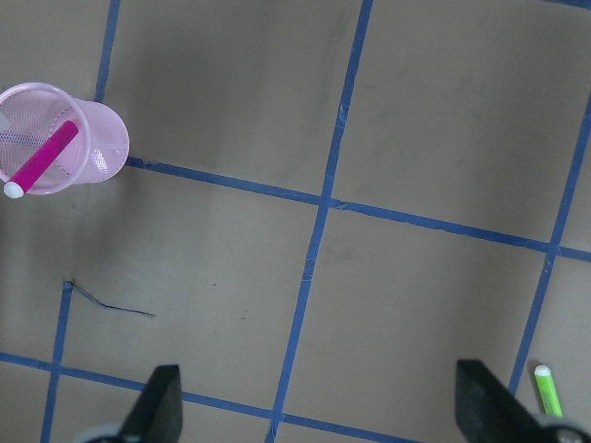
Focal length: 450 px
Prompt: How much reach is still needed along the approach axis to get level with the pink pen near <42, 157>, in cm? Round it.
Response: Approx. 21 cm

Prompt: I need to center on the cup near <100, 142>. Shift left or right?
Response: Left

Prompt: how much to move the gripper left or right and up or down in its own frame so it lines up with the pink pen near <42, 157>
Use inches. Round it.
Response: 8 in left, then 3 in up

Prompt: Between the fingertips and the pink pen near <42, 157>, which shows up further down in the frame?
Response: The fingertips

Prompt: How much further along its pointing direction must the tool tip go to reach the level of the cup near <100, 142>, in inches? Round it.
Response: Approx. 9 in

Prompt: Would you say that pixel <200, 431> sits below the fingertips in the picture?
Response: Yes

